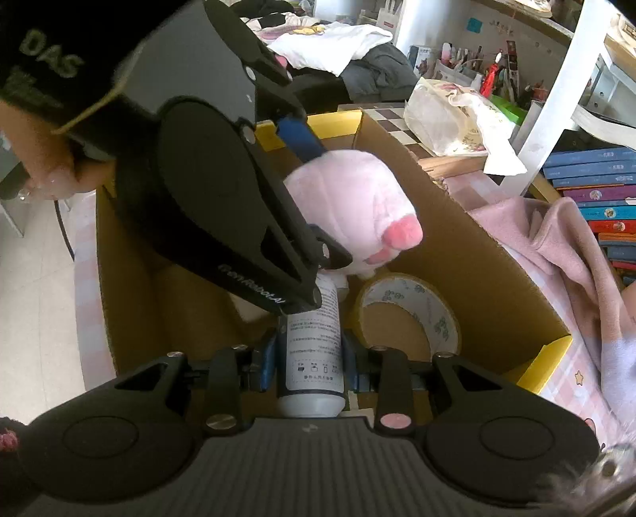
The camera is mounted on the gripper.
Tell me the distance between the white spray bottle located at (314, 350) and the spot at pixel (275, 91). (in meters) Digits only. Answer: 0.119
What depth would a depth sensor at the camera report for the tape roll located at (410, 314) (meters)? Digits only. Answer: 0.248
Camera distance of the white spray bottle located at (314, 350) (meters)? Digits only. Answer: 0.114
What's the depth to the spot at pixel (191, 373) (meters)? Digits only. Answer: 0.082
Estimate the distance between the camera and the spot at pixel (472, 335). (in meters) Digits only. Answer: 0.195
Measure the tape roll located at (410, 314) to the spot at pixel (427, 197), straight line. (in meters) Digits only. Answer: 0.105
